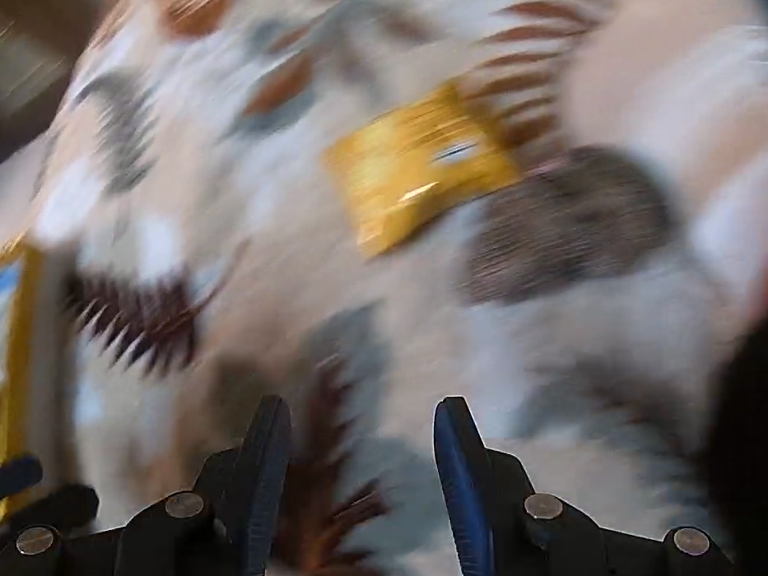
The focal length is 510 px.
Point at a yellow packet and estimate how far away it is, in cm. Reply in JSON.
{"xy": [427, 155], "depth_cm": 20.0}
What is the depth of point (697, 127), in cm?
14.3
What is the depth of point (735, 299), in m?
0.141
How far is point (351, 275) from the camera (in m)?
0.235
